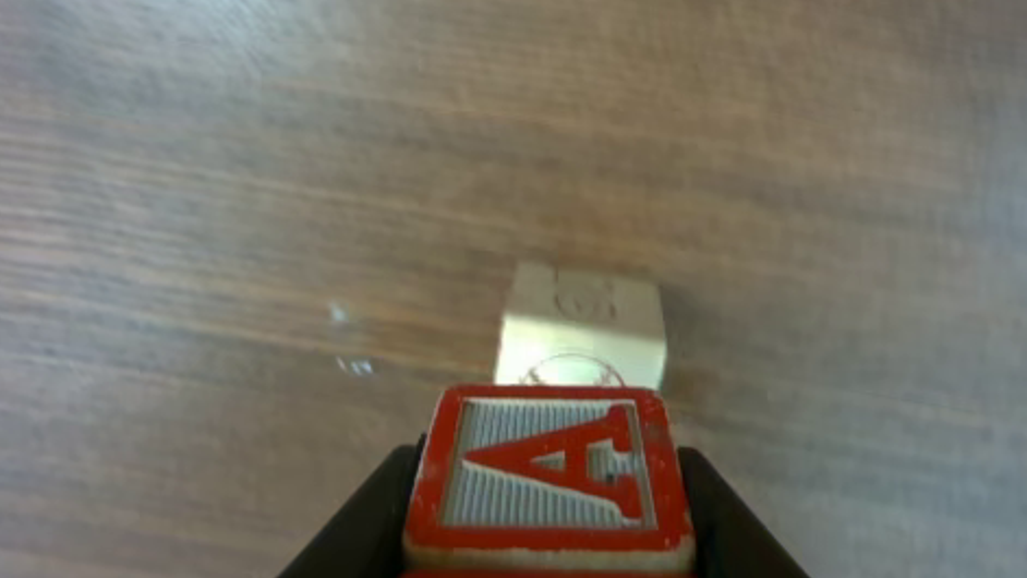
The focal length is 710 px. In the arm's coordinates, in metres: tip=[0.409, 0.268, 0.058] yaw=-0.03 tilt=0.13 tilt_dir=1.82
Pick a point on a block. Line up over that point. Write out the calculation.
Block: at (550, 487)
Where the gripper would land: (558, 352)
Gap right in the picture ≈ 0.001 m
Gap up in the picture ≈ 0.012 m (measured in the arm's xy plane; from this camera angle, the point appears below the landing spot)
Picture right, in the arm's axes = (cos(yaw), sin(yaw)) = (cos(-0.03), sin(-0.03)) = (1.000, -0.030)
Picture up, in the arm's axes = (-sin(yaw), cos(yaw)) = (0.030, 1.000)
Move = gap right × picture right + gap up × picture up = 0.001 × (1.000, -0.030) + 0.012 × (0.030, 1.000) = (0.001, 0.012) m
Target = tip + move = (0.409, 0.268) + (0.001, 0.012) = (0.410, 0.280) m
Distance to move = √(0.001² + 0.012²) = 0.012 m
Lined up before the move (within 0.02 m)? 0.012 < 0.02, so yes
